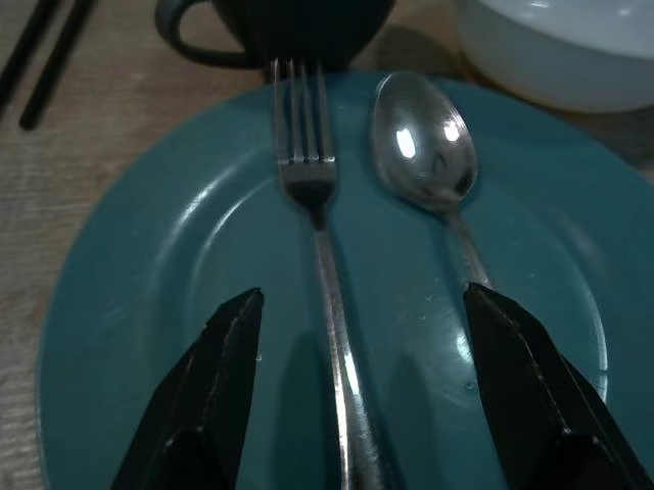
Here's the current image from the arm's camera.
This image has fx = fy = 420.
- pixel of the spoon: (x=425, y=152)
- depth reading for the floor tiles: No floor tiles visible.
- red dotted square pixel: No red dotted square in view.
- pixel of the fork: (x=319, y=224)
